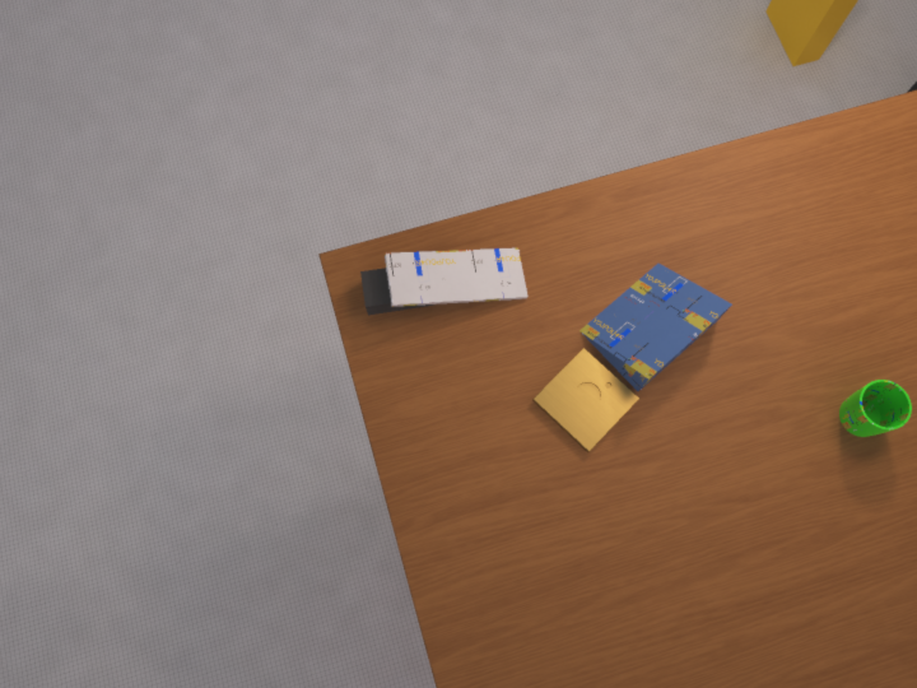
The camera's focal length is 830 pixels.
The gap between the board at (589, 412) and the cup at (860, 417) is 261 mm.
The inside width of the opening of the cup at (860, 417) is 58 mm.
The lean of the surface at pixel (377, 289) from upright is 90 degrees.
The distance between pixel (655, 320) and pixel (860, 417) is 276 mm.
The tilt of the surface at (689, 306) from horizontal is 30 degrees.
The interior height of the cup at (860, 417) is 65 mm.
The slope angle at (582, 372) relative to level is 0 degrees.
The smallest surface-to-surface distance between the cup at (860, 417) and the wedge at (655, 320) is 187 mm.
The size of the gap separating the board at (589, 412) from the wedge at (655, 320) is 9 mm.
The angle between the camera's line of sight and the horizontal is 73 degrees.
